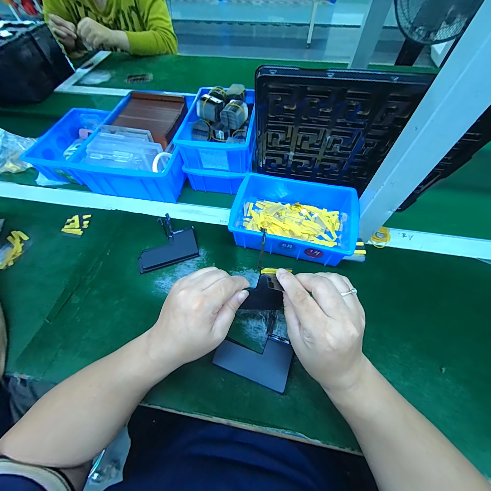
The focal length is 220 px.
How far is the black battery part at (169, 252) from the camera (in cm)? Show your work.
Edges: (138, 258), (196, 240)
True size: about 11.2 cm
Apparent size = sqrt((196 - 138)^2 + (258 - 240)^2) = 61 px
Depth = focal length * true size / apparent size = 220 * 11.2 / 61 = 40.4 cm
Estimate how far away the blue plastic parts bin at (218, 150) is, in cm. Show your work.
Edges: (206, 87), (206, 170)
True size: about 16.4 cm
Apparent size = 170 - 87 = 83 px
Depth = focal length * true size / apparent size = 220 * 16.4 / 83 = 43.5 cm
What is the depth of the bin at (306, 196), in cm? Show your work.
Edges: (230, 211), (359, 231)
True size: about 23.5 cm
Apparent size = sqrt((359 - 230)^2 + (231 - 211)^2) = 131 px
Depth = focal length * true size / apparent size = 220 * 23.5 / 131 = 39.5 cm
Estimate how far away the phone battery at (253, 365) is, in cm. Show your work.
Edges: (216, 348), (287, 379)
True size: about 10.0 cm
Apparent size = sqrt((287 - 216)^2 + (379 - 348)^2) = 77 px
Depth = focal length * true size / apparent size = 220 * 10.0 / 77 = 28.6 cm
